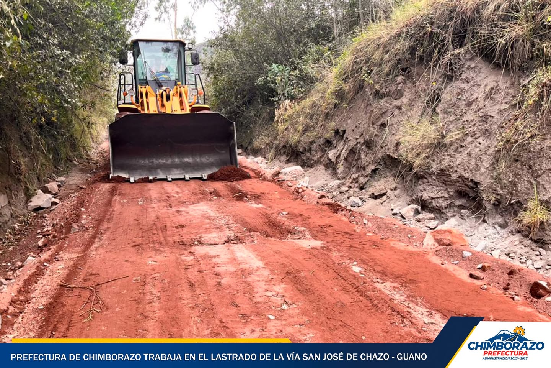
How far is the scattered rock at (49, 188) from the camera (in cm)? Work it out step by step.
Endpoints: (40, 188), (59, 188)
Real span ≈ 35.8 cm
Apparent span = 59 - 40 = 19 px
Focal length ≈ 460 px
Distance = focal length · real span / apparent span = 460 · 35.8 / 19 = 866.7 cm
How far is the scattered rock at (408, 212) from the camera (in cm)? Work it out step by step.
Endpoints: (401, 216), (420, 207)
Real span ≈ 30.2 cm
Apparent span = √((420 - 401)² + (216 - 207)²) = 21 px
Distance = focal length · real span / apparent span = 460 · 30.2 / 21 = 661.5 cm
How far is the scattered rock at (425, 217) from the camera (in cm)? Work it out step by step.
Endpoints: (414, 219), (434, 215)
Real span ≈ 28.5 cm
Apparent span = √((434 - 414)² + (219 - 215)²) = 20 px
Distance = focal length · real span / apparent span = 460 · 28.5 / 20 = 655.5 cm
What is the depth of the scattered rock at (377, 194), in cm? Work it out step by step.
Endpoints: (369, 196), (387, 191)
Real span ≈ 32.2 cm
Apparent span = √((387 - 369)² + (196 - 191)²) = 19 px
Distance = focal length · real span / apparent span = 460 · 32.2 / 19 = 779.6 cm
